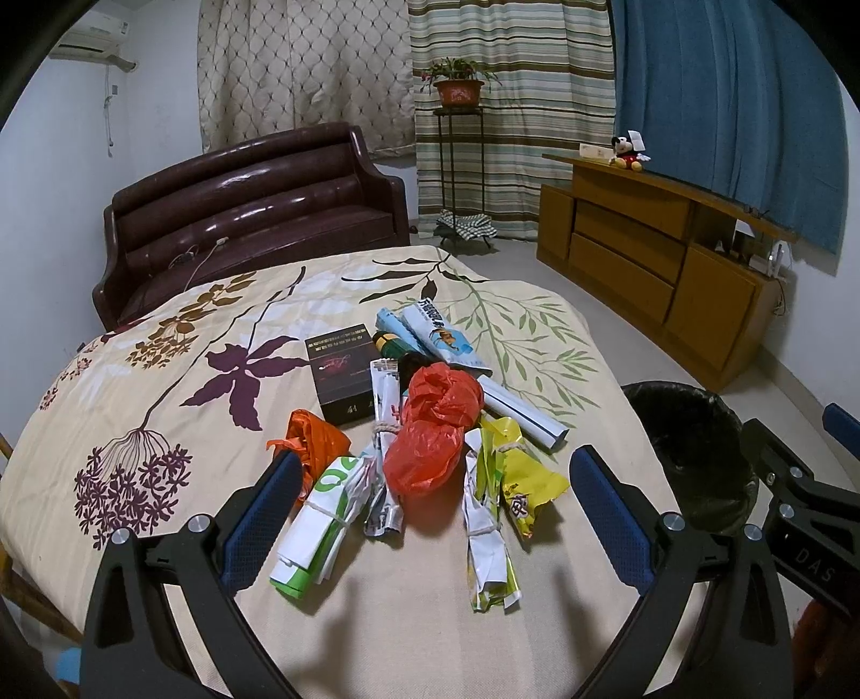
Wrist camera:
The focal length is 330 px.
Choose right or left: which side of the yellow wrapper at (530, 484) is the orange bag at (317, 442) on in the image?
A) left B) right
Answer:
A) left
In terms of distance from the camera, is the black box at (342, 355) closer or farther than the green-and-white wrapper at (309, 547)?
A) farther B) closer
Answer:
A) farther
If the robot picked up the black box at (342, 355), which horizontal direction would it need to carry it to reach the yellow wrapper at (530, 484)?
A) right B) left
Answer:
A) right
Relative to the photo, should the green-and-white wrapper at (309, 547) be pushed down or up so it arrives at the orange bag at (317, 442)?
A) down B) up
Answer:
B) up
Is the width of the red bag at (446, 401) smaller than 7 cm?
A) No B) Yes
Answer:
B) Yes
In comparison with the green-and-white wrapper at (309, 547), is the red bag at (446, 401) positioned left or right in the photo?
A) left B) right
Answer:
B) right
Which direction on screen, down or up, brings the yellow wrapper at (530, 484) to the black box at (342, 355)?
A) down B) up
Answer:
B) up
